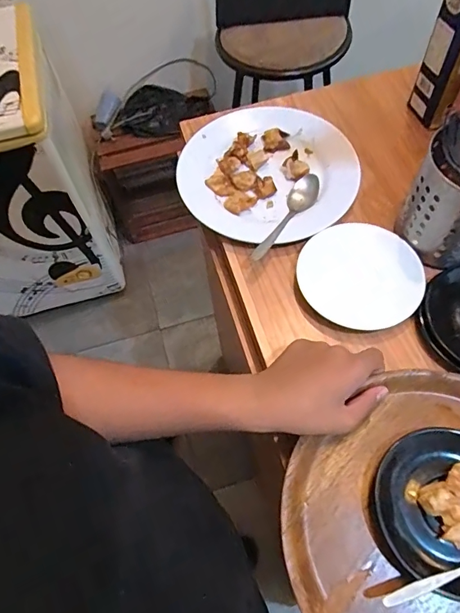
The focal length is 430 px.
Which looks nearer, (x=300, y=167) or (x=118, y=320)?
(x=300, y=167)

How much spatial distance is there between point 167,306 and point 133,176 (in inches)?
25.08

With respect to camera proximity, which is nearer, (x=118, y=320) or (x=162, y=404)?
(x=162, y=404)

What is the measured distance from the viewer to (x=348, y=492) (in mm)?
425

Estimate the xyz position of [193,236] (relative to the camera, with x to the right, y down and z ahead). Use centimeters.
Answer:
(-15.4, -29.3, 181.1)

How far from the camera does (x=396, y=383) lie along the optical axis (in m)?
0.463

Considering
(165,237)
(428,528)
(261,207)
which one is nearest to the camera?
(428,528)

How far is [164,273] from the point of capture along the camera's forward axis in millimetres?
1751

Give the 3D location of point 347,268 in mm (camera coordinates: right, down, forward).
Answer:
(144, -47, 533)

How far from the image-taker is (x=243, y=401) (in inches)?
16.40

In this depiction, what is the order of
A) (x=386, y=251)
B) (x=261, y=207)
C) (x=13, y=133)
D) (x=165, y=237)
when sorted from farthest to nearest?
(x=165, y=237) → (x=13, y=133) → (x=261, y=207) → (x=386, y=251)

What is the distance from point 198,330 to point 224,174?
1068mm

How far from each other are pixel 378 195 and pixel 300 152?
0.132 meters

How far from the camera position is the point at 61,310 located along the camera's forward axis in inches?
65.93

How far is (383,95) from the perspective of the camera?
678 millimetres

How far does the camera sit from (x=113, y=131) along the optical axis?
1.509 metres

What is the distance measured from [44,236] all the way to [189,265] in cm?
57.4

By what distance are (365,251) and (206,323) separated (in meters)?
1.136

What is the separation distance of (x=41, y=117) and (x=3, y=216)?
371 mm

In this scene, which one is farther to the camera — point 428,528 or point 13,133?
point 13,133

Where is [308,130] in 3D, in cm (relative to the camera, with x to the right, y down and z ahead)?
(11.7, -26.2, 64.5)

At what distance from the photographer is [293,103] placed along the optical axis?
0.696 m

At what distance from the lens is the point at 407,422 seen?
452 mm
